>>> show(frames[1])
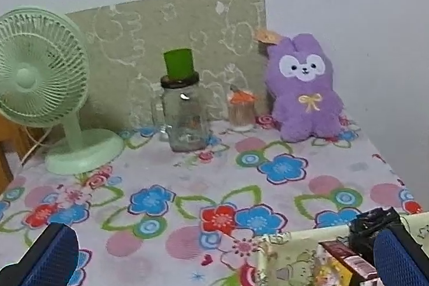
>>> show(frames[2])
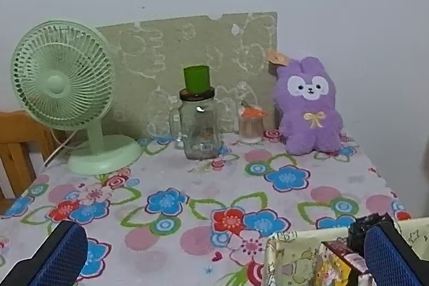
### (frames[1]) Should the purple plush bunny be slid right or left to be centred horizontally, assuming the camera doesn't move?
left

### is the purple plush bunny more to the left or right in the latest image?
right

